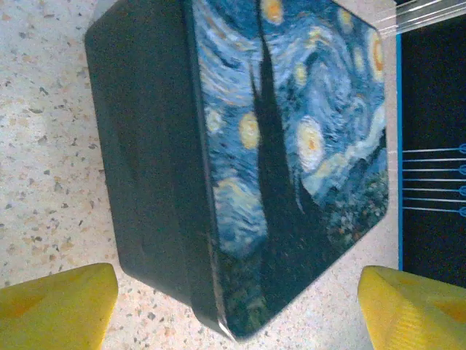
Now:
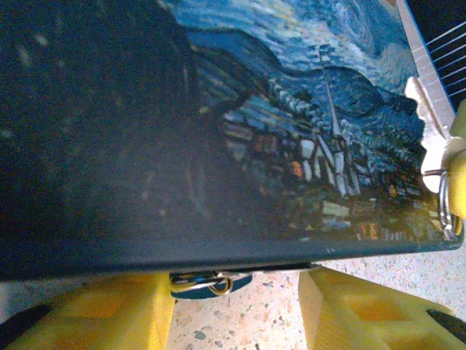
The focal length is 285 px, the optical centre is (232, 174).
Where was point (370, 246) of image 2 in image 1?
moved
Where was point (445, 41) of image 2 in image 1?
[419, 158]
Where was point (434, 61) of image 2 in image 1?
[403, 170]
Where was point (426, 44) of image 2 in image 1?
[403, 151]
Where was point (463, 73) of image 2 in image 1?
[422, 193]
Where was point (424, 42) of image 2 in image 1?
[401, 149]
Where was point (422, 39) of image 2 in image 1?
[401, 145]
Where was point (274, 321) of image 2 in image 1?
out of view
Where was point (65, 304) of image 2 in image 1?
on the gripper
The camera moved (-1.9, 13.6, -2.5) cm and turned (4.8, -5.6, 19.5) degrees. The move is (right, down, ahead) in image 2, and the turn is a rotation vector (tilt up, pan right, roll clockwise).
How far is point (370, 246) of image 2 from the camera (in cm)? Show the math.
Same point in image 1: it moved, so can't triangulate
Estimated depth ≈ 5.7 cm
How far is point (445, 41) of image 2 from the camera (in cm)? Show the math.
Same point in image 1: (419, 158)
Lens distortion: small
Without the rotation = (419, 158) rotated by (-4.8, 5.6, -19.5) degrees = (445, 111)
Disparity in y = 111 − 41 = 70 px
Pixels from centre = 111 − 174 = -63 px
Depth = (focal length × move down − pixels from centre × move ahead) / disparity = (285 × 13.6 − (-63) × (-2.5)) / 70 = (3876 − 157.5) / 70 = 3718.5 / 70 = 53.1 cm
